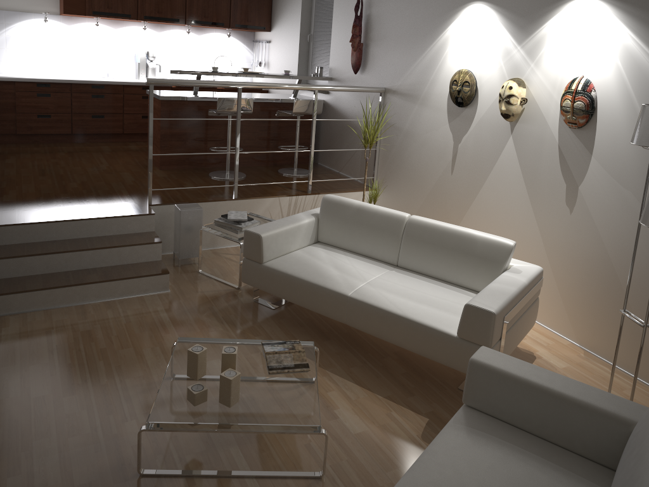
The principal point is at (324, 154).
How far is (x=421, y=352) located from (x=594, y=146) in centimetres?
173

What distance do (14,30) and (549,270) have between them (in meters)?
6.76

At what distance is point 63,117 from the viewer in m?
6.91

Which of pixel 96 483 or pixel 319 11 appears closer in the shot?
pixel 96 483

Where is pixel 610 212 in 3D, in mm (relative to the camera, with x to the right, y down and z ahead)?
(1793, 360, 3478)

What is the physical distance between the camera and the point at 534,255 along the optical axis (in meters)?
4.00

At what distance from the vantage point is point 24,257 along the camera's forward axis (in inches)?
149

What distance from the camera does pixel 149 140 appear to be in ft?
14.9

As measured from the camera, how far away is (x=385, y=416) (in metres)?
2.84

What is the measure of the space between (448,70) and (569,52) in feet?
3.91

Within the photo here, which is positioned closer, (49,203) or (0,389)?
(0,389)

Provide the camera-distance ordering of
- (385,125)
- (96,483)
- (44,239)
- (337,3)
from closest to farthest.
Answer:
(96,483) → (44,239) → (385,125) → (337,3)

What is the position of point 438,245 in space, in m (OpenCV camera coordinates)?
(0.75, 0.59, 3.64)

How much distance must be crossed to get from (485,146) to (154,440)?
10.1 feet

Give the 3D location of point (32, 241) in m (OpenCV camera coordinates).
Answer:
(-2.12, 0.63, 4.03)

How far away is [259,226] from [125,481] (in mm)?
1823

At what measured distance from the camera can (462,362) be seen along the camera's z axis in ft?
9.61

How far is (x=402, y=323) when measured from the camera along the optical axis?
3.12m

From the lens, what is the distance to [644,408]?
2077 mm

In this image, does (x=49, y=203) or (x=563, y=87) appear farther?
(x=49, y=203)

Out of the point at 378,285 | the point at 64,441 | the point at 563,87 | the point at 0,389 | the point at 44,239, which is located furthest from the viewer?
the point at 44,239

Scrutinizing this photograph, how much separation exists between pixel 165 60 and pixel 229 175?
118 inches

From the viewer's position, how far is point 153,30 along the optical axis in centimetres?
782
